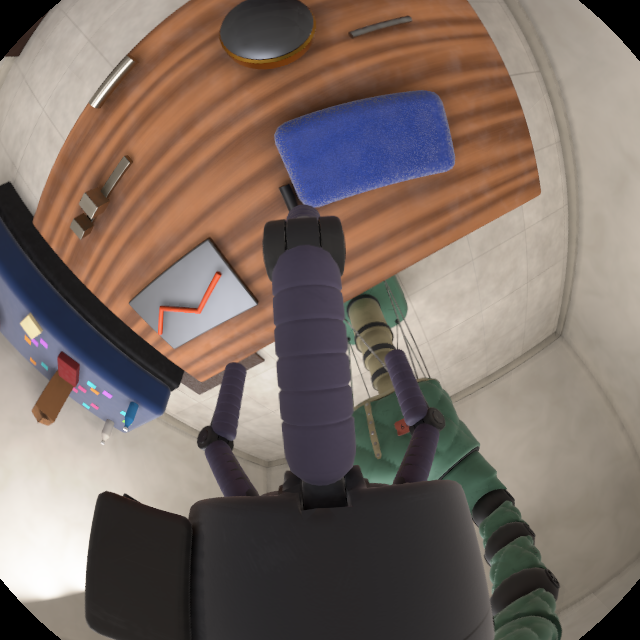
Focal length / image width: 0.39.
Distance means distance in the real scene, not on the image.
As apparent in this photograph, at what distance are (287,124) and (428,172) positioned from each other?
0.214 metres

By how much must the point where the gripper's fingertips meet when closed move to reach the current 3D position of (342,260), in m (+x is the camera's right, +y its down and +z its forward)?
(0.009, -0.015, -0.085)

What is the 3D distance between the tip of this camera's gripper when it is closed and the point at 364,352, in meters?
0.883

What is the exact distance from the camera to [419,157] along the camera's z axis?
0.281 meters

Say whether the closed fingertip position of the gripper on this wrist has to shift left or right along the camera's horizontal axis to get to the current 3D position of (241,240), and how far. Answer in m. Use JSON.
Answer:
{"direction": "left", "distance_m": 0.130}

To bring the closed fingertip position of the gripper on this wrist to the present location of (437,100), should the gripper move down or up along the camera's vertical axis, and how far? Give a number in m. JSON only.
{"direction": "up", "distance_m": 0.314}

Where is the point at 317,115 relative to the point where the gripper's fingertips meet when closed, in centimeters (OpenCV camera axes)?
(0.1, -27.0, 11.4)

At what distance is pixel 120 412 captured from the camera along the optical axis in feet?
4.269

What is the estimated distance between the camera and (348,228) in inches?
15.67

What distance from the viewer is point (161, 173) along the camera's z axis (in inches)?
11.68

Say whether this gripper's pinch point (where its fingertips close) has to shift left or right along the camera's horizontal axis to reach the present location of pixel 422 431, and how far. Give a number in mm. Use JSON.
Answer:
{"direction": "right", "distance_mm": 54}

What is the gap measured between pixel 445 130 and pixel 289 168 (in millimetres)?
238

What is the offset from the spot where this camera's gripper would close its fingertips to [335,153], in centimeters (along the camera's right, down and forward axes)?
(2.5, -22.4, 14.5)

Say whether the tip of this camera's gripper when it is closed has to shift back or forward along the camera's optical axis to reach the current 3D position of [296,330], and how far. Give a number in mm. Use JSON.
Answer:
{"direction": "back", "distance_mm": 92}

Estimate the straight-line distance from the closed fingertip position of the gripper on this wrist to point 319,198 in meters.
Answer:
0.254

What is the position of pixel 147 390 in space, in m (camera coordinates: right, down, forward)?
(-1.130, 0.462, 1.307)

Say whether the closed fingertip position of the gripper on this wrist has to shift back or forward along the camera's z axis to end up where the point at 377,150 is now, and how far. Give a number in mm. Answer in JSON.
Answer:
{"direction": "forward", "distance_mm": 143}

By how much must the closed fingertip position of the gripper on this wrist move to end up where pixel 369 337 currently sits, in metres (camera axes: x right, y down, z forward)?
(0.207, 0.068, 0.868)

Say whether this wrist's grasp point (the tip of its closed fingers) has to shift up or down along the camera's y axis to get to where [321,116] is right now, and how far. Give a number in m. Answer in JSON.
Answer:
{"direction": "up", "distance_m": 0.267}

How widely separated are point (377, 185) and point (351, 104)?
126 millimetres
